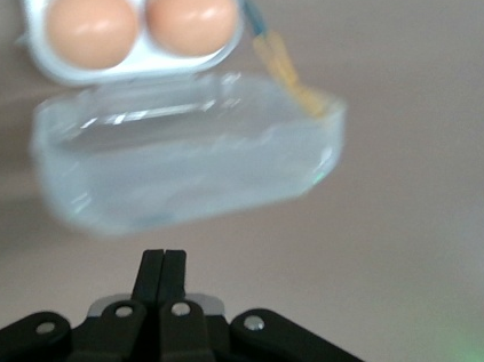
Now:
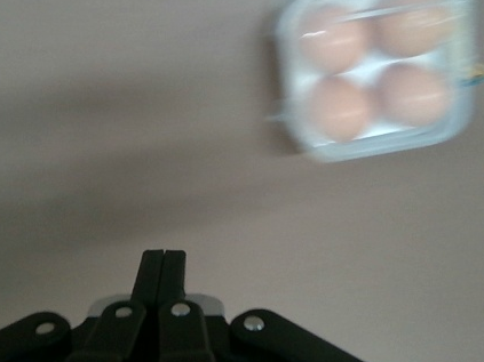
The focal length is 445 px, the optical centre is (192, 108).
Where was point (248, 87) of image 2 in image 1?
out of view
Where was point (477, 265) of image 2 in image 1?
[271, 233]
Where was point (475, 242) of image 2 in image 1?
[269, 207]
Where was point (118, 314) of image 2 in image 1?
on the gripper
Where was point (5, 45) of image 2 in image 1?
out of view
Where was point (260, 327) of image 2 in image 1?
on the gripper
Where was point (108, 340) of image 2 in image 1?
on the gripper
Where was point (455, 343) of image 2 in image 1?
hidden
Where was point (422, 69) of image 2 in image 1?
out of view
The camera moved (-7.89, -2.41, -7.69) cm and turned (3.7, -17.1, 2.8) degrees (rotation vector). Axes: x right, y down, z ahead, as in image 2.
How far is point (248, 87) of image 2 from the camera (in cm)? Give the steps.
Same point in image 1: out of view, so can't triangulate
Depth by eye ≈ 30.1 cm
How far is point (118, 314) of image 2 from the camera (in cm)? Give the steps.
Same point in image 1: it moves with the camera, so can't triangulate
Depth by eye ≈ 11.6 cm
